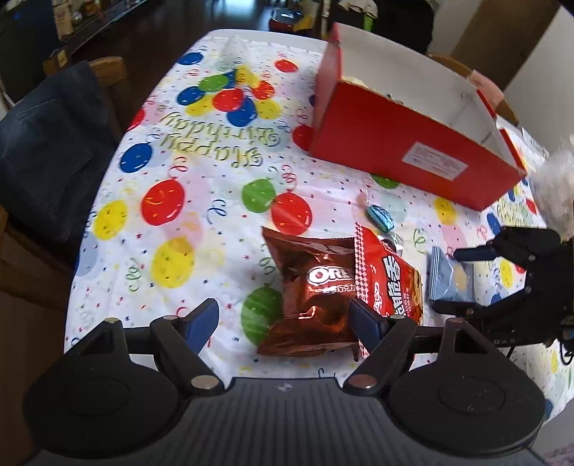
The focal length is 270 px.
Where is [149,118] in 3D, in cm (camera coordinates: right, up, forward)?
(-17.2, 15.5, 28.8)

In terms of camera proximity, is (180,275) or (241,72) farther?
(241,72)

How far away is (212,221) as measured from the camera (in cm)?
24.2

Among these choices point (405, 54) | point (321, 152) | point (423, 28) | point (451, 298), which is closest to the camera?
point (451, 298)

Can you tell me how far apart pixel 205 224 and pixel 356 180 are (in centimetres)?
17.6

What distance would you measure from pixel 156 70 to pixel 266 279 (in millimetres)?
1943

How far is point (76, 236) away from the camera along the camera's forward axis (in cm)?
35.6

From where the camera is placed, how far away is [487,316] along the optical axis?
179 millimetres

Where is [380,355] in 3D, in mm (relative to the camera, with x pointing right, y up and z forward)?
(29, -35, 72)

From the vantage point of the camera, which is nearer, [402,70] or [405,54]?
[405,54]

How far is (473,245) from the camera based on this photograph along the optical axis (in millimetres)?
296

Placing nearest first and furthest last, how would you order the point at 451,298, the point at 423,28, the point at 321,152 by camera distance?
the point at 451,298 < the point at 321,152 < the point at 423,28

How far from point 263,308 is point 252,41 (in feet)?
1.627

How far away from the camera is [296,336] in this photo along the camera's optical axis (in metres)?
0.153

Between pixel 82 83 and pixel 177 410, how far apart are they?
19.60 inches

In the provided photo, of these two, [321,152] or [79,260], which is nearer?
[79,260]

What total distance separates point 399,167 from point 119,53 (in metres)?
2.450

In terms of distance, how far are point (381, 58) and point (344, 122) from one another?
0.725ft

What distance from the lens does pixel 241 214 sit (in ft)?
0.823

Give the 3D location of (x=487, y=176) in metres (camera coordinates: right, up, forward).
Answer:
(0.253, 0.078, 0.257)

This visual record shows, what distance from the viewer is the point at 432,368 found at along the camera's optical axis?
5.9cm

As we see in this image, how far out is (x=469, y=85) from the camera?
0.328 m

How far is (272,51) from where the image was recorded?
411 millimetres
